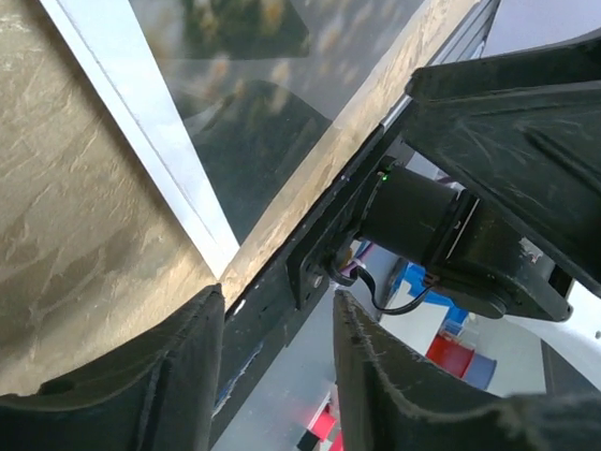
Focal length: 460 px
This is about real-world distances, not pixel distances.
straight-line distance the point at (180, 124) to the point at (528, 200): 0.107 m
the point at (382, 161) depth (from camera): 0.343 m
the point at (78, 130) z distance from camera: 0.109 m
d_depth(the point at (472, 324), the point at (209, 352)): 2.681 m
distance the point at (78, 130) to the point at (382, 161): 0.262 m
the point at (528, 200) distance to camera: 0.139 m
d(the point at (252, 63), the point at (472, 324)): 2.934 m
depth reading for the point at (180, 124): 0.134 m
